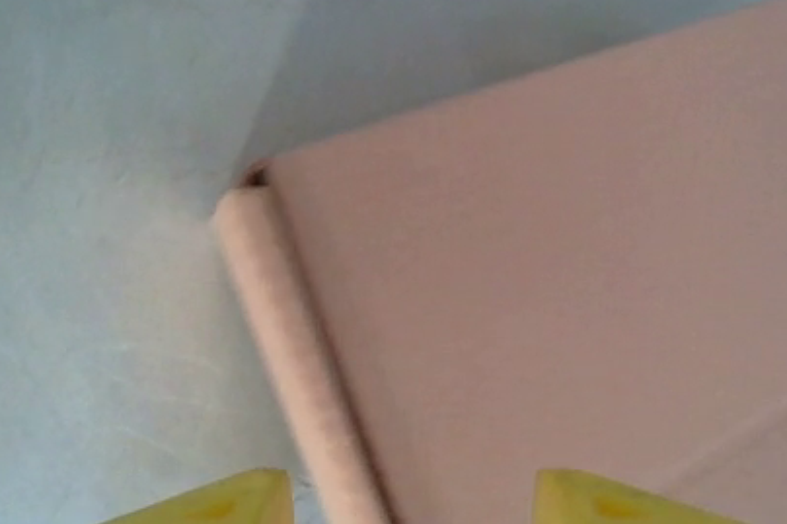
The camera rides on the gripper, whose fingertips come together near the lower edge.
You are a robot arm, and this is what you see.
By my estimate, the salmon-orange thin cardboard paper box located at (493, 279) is 130 millimetres from the camera.
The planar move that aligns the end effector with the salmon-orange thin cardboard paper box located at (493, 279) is 14 millimetres to the right and 6 millimetres up.
